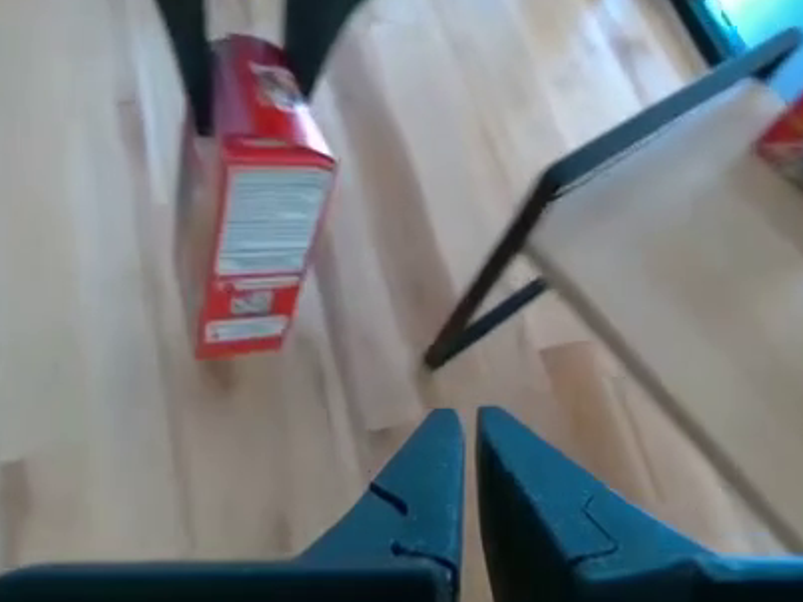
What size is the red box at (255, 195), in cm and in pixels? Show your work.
Real size ≈ 13.5 cm
Opposite edges: (219, 356), (286, 62)
Size in pixels = √((286 - 219)² + (356 - 62)²) = 302 px
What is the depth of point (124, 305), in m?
0.37
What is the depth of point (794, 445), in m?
0.26
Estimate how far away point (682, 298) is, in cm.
27.6
